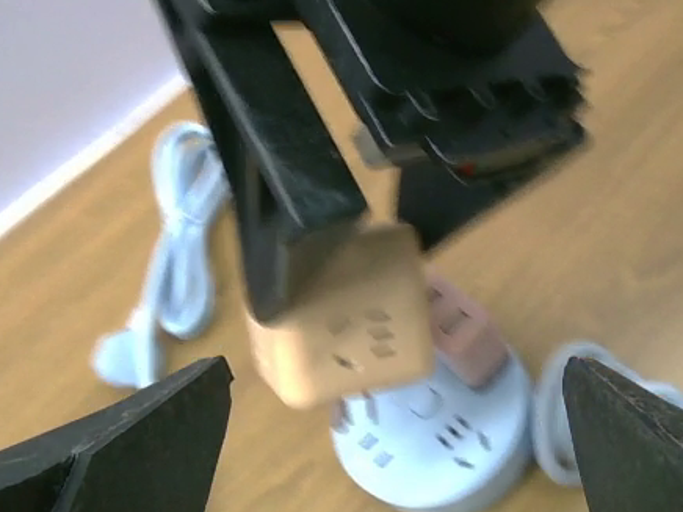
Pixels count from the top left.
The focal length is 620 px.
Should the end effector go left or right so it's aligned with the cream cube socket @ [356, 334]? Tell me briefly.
Looks like left.
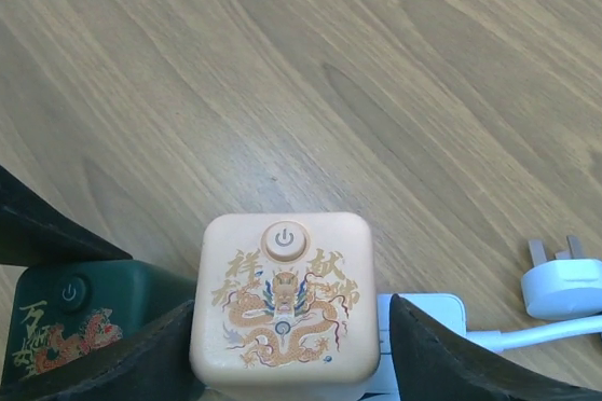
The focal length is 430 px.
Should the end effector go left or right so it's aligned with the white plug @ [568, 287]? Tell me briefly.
Looks like right.
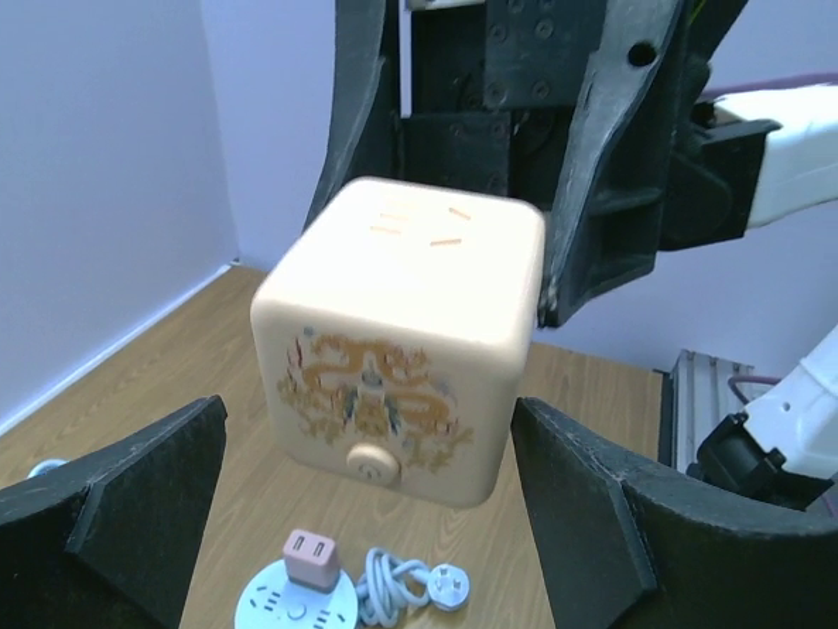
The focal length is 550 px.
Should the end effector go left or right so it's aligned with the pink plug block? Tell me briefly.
Looks like left.
